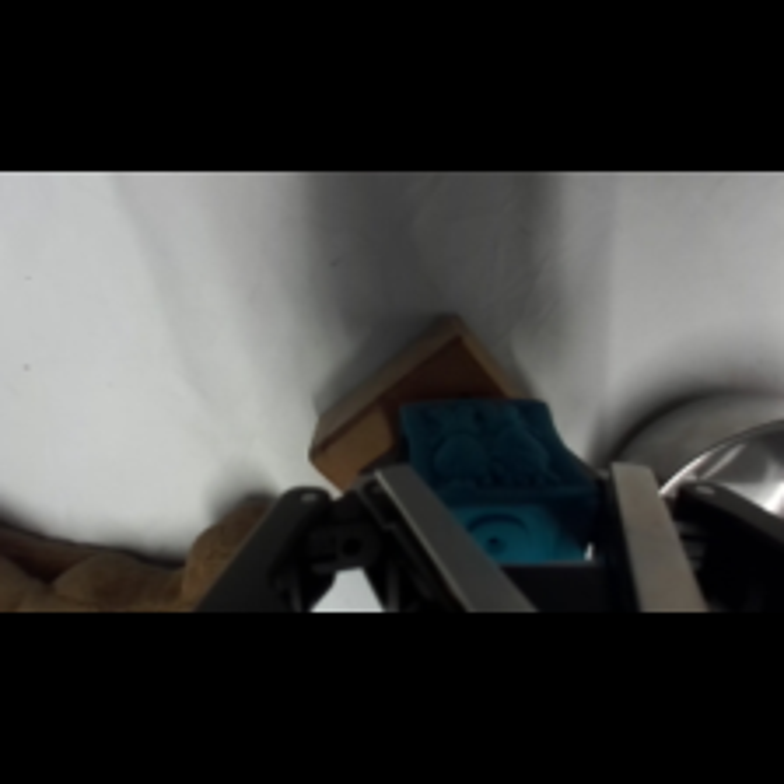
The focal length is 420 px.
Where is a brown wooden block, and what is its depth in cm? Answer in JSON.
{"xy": [435, 383], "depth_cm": 17.0}
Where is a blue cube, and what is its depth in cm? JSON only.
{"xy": [477, 442], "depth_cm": 13.5}
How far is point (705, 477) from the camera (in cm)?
22.3
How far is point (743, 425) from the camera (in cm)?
17.3
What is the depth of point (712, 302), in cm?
19.7
